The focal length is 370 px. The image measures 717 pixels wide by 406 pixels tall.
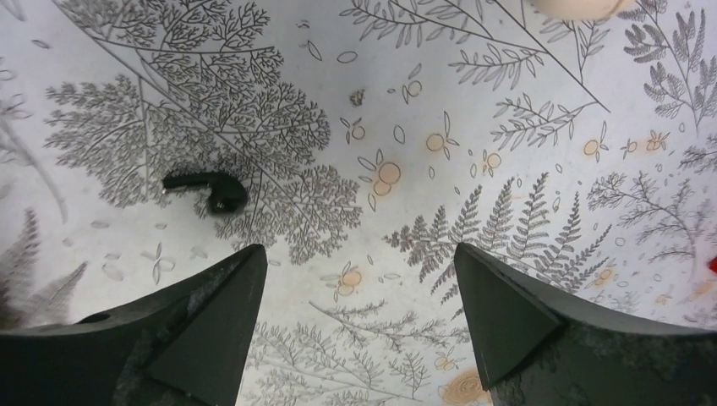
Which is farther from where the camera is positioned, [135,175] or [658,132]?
[658,132]

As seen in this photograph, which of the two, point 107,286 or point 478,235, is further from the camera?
point 478,235

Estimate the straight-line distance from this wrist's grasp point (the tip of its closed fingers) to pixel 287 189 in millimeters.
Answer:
40

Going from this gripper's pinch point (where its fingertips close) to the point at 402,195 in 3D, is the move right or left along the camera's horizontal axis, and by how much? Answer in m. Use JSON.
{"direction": "right", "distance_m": 0.020}

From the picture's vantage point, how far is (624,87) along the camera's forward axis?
17.3 centimetres

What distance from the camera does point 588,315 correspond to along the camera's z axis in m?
0.075

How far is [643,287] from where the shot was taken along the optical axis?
26.5cm

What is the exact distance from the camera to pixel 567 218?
0.680 ft

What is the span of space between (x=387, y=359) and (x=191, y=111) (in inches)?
7.14

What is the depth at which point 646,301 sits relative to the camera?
10.87 inches

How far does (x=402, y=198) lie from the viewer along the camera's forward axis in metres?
0.172

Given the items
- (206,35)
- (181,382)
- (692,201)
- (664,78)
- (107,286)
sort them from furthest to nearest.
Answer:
1. (692,201)
2. (664,78)
3. (107,286)
4. (206,35)
5. (181,382)

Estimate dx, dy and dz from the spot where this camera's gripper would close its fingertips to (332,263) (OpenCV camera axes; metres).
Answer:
(-0.014, 0.009, 0.031)

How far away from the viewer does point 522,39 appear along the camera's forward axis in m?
0.148

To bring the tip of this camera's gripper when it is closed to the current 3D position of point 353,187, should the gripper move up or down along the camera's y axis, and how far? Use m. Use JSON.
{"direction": "up", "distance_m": 0.027}

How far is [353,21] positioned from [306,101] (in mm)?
33

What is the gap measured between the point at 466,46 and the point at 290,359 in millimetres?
182

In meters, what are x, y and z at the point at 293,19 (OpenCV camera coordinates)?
(-0.023, -0.064, 0.124)

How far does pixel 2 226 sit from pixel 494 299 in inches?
6.84

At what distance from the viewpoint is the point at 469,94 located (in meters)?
0.154

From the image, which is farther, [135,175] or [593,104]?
[593,104]

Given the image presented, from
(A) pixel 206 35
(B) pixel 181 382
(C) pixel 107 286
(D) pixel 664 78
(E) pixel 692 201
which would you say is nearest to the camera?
(B) pixel 181 382

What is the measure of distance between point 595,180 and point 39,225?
0.845 ft

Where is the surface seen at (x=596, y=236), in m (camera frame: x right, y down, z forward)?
(0.144, 0.018, 0.222)

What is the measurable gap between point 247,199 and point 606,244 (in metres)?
0.217

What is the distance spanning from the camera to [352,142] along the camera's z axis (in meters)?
0.151

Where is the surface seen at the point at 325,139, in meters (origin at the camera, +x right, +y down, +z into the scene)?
(-0.015, -0.027, 0.148)
